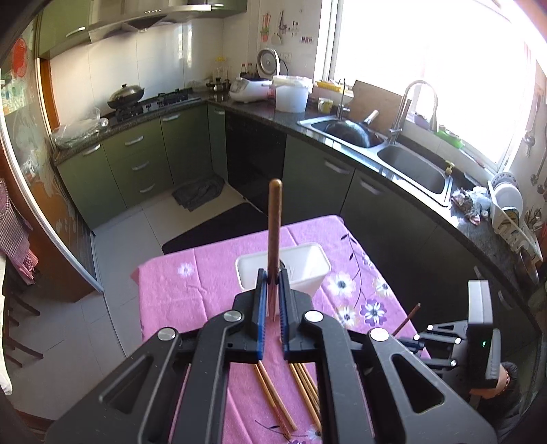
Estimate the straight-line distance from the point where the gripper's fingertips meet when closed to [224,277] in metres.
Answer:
0.371

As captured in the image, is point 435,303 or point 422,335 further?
point 435,303

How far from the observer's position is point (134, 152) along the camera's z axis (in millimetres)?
1260

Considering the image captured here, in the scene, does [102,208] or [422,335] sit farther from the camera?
[102,208]

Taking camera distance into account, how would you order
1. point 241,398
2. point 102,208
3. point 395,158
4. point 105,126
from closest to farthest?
point 241,398 < point 395,158 < point 105,126 < point 102,208

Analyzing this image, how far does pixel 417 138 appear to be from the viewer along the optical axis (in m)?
0.930

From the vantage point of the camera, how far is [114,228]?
57.07 inches

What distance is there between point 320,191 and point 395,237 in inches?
16.85

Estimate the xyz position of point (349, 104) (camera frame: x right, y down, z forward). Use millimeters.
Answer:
(497, -766, 1114)

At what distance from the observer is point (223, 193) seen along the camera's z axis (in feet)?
5.974

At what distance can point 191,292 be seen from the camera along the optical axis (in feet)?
1.440

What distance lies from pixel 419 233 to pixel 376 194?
235 mm

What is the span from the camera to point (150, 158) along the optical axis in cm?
139.2

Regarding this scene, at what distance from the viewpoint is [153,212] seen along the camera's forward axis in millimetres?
1614

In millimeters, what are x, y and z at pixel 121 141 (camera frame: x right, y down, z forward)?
(-1067, -592, 1130)

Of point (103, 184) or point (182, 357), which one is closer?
point (182, 357)

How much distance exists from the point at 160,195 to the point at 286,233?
1564 millimetres

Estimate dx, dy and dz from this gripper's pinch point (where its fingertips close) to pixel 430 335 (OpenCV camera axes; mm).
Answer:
(215, 115, 61)

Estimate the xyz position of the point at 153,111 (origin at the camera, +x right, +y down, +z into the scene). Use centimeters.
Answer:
(-87.1, -83.9, 121.0)

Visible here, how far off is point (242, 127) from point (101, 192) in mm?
1194

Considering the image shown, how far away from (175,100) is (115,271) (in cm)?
140.0

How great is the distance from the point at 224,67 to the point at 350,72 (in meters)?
1.274

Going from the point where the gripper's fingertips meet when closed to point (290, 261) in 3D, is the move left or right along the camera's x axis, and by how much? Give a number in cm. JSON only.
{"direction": "right", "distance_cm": 3.4}

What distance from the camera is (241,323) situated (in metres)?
0.076

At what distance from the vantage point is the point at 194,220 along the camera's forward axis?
5.195 ft

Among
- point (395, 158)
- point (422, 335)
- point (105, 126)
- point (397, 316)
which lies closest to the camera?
point (422, 335)

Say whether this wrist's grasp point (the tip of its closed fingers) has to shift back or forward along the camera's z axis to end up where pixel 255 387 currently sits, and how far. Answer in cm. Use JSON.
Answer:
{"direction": "forward", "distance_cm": 17.6}
